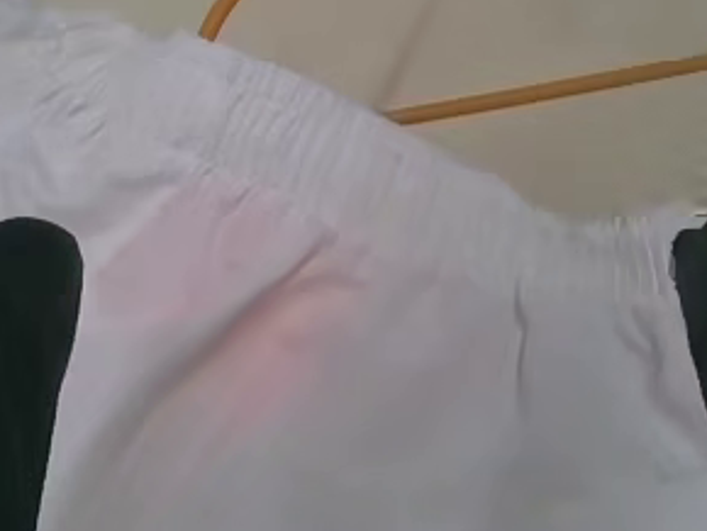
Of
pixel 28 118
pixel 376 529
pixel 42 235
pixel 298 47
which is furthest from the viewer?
pixel 298 47

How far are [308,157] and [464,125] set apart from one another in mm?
58

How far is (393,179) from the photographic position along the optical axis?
0.229 metres

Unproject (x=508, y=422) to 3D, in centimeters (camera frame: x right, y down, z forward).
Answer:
(3.0, 3.1, 19.5)

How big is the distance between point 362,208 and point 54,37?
0.098 m

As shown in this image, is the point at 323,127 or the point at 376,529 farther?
the point at 323,127

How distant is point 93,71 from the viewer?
0.797 feet

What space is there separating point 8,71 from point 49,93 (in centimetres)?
1.4

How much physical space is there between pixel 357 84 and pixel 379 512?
14.0cm

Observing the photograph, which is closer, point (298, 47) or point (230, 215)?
point (230, 215)

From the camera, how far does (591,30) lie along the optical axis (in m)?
0.304

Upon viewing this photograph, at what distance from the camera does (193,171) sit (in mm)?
225

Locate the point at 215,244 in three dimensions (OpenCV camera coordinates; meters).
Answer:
(-0.031, -0.005, 0.215)

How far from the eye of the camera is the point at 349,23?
303mm

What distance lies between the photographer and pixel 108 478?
0.185 m

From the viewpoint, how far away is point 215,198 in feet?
0.727

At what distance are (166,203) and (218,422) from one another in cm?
5.5

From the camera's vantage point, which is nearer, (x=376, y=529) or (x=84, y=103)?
(x=376, y=529)

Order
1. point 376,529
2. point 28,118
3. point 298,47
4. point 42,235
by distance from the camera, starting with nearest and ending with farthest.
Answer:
1. point 42,235
2. point 376,529
3. point 28,118
4. point 298,47

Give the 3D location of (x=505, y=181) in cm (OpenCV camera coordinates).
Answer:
(4.0, -2.2, 25.3)

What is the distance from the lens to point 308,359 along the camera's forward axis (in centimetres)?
20.2

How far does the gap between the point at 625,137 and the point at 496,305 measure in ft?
0.279

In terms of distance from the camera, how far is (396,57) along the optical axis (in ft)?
0.957
